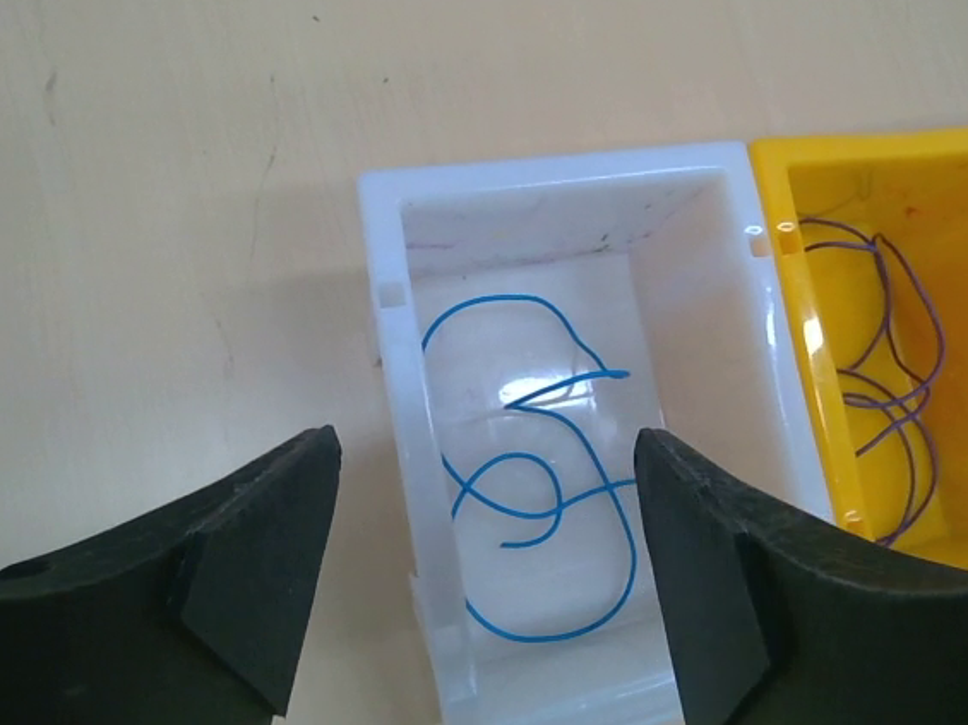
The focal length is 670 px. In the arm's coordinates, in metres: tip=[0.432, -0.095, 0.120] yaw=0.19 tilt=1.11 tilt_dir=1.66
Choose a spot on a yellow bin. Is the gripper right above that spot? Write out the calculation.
Yellow bin: at (962, 199)
Going straight down, the gripper lands at: (441, 467)
Gap right in the image ≈ 0.196 m
Gap up in the image ≈ 0.101 m
Image right, in the arm's axes = (cos(yaw), sin(yaw)) = (cos(0.19), sin(0.19)) = (0.982, 0.189)
Image up, in the arm's axes = (-sin(yaw), cos(yaw)) = (-0.189, 0.982)
Move = gap right × image right + gap up × image up = 0.196 × (0.982, 0.189) + 0.101 × (-0.189, 0.982) = (0.173, 0.136) m
Target = tip + move = (0.432, -0.095) + (0.173, 0.136) = (0.605, 0.041) m
Length of the move = √(0.173² + 0.136²) = 0.220 m
Lined up (within 0.02 m)? 0.220 ≥ 0.02, so no
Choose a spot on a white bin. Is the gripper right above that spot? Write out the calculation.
White bin: at (641, 242)
Going straight down, the gripper lands at: (441, 467)
Gap right in the image ≈ 0.073 m
Gap up in the image ≈ 0.085 m
Image right, in the arm's axes = (cos(yaw), sin(yaw)) = (cos(0.19), sin(0.19)) = (0.982, 0.189)
Image up, in the arm's axes = (-sin(yaw), cos(yaw)) = (-0.189, 0.982)
Move = gap right × image right + gap up × image up = 0.073 × (0.982, 0.189) + 0.085 × (-0.189, 0.982) = (0.056, 0.097) m
Target = tip + move = (0.432, -0.095) + (0.056, 0.097) = (0.488, 0.002) m
Length of the move = √(0.056² + 0.097²) = 0.112 m
Lined up (within 0.02 m)? 0.112 ≥ 0.02, so no
